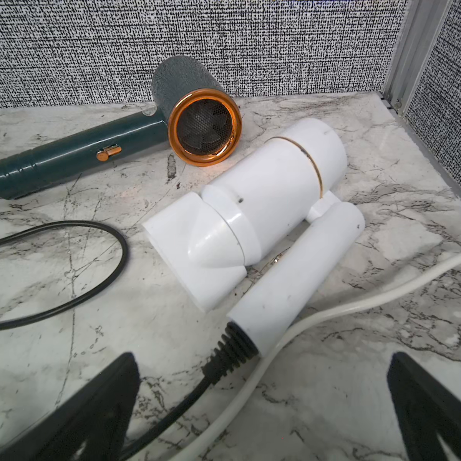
Which way and how far, on each of its three axes, should the hand travel to reach the copper-ringed blow dryer located at [196, 117]? Give it in centimetres. Answer in a sentence.
=> To bring the fingertips to the copper-ringed blow dryer located at [196, 117], the gripper must move 7 cm left, 6 cm up and 21 cm forward.
